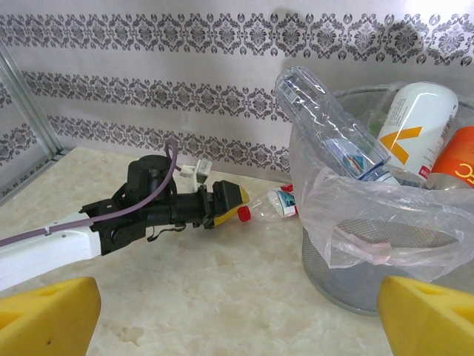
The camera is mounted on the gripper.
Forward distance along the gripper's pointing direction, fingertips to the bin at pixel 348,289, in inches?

10 inches

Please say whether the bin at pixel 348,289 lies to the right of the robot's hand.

yes

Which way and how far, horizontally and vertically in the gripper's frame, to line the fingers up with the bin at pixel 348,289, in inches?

7 inches to the right / 11 inches down

